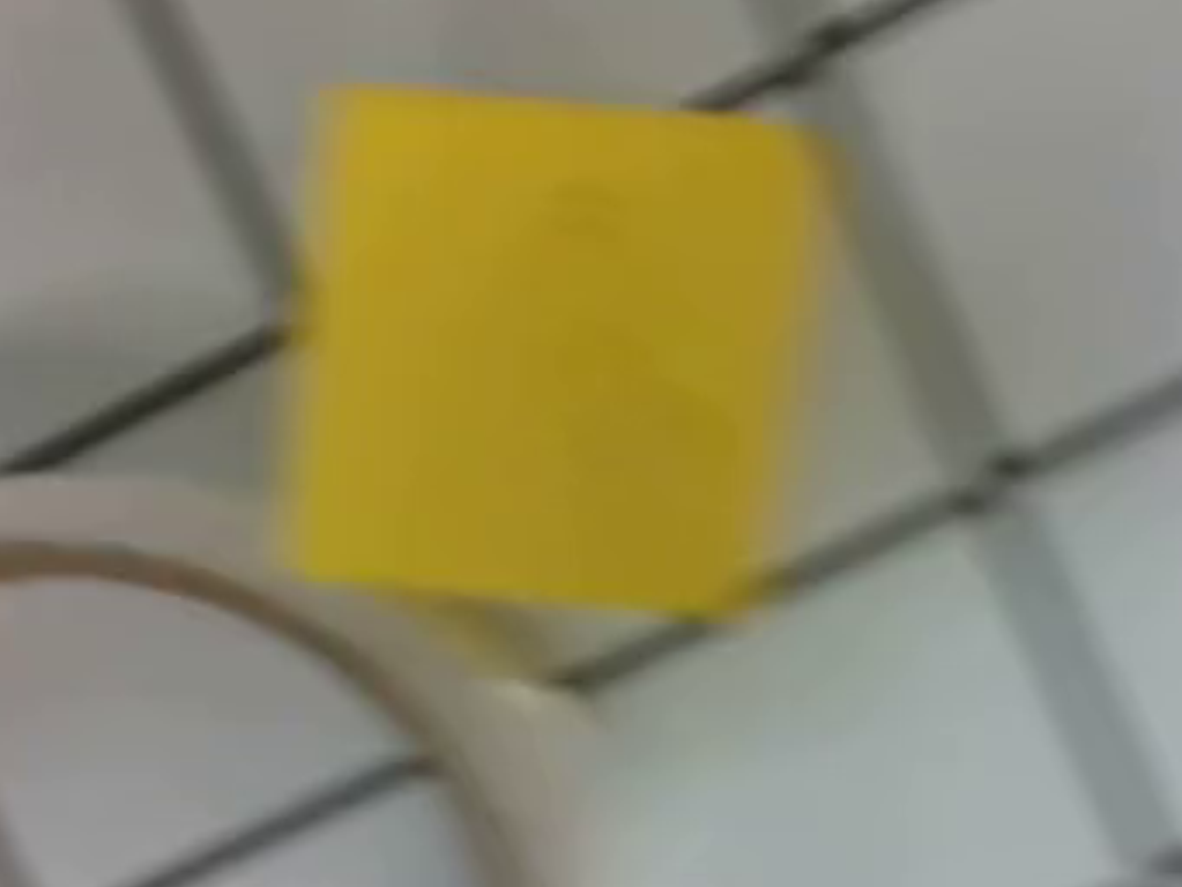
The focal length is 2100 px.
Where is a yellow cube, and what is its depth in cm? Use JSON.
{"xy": [556, 289], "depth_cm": 15.1}
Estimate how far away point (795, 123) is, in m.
0.181
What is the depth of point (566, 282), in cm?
15.1
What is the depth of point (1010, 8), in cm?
17.7
